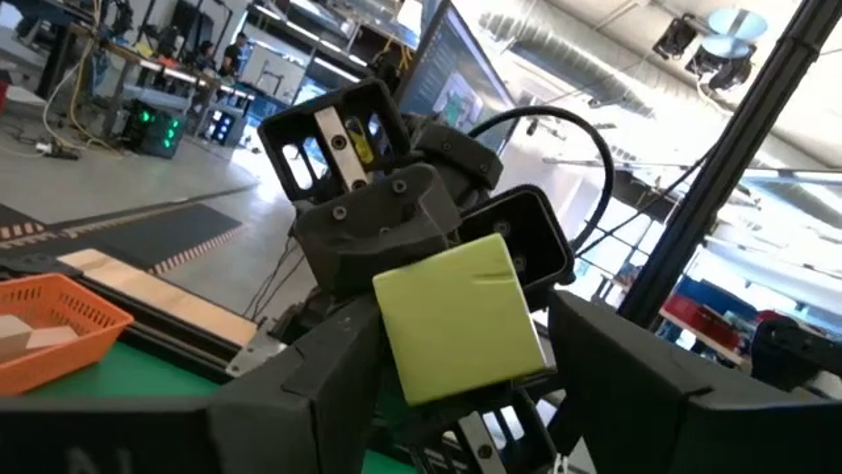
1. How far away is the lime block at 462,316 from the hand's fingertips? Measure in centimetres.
Approx. 1.2 centimetres.
